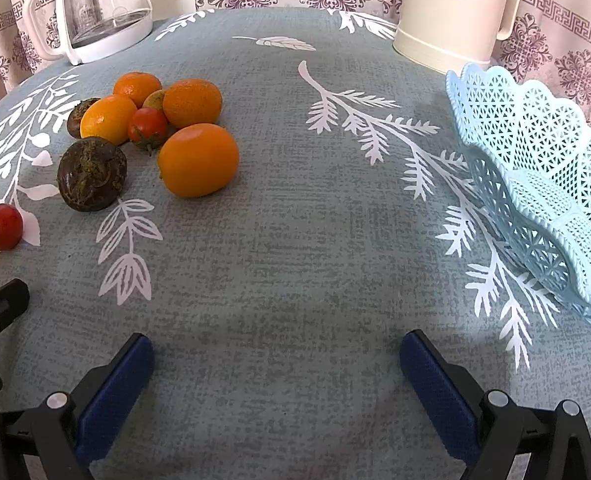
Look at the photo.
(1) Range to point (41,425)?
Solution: I'd say 4.3 cm.
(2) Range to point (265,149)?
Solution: I'd say 17.5 cm.
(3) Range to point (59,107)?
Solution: I'd say 22.9 cm.
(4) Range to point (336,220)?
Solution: I'd say 14.3 cm.
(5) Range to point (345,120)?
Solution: I'd say 19.4 cm.
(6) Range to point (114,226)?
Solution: I'd say 14.0 cm.
